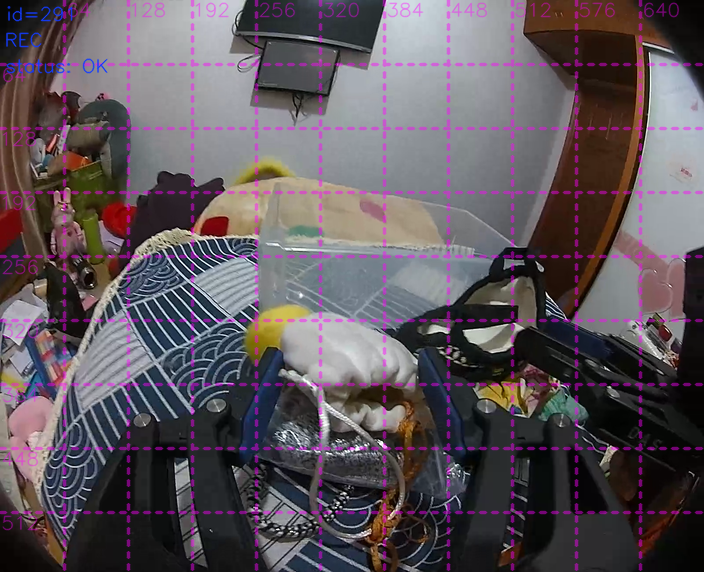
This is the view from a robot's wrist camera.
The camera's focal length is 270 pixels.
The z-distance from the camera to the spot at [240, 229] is 57 centimeters.
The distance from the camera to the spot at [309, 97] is 117 centimeters.
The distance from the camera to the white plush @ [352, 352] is 11 centimeters.
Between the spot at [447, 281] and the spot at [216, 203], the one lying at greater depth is the spot at [216, 203].
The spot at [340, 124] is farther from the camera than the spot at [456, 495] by 119 centimeters.
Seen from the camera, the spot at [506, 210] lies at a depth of 186 centimeters.
